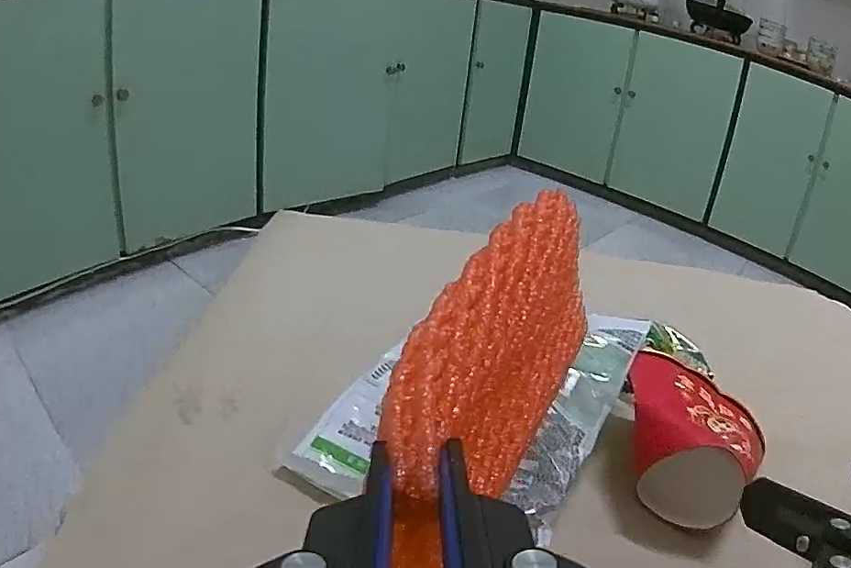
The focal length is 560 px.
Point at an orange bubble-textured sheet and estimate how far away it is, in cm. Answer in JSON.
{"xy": [489, 349], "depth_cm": 14.6}
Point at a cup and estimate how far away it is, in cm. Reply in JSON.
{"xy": [690, 440], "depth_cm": 20.6}
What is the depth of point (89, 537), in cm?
18.4
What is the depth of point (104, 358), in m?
1.031
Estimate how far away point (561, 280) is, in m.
0.172
